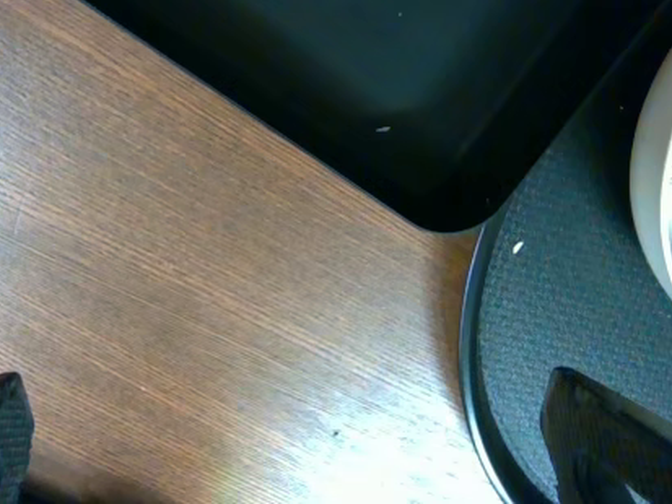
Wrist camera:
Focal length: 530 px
Query: What forward advance puts the fingertips level with the black rectangular tray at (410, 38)?
Result: around 0.162 meters
Query: Should the end effector go left or right so it's aligned with the black rectangular tray?
Result: right
Query: In camera terms, does the TCP go up or down to point at the black rectangular tray?
Result: up
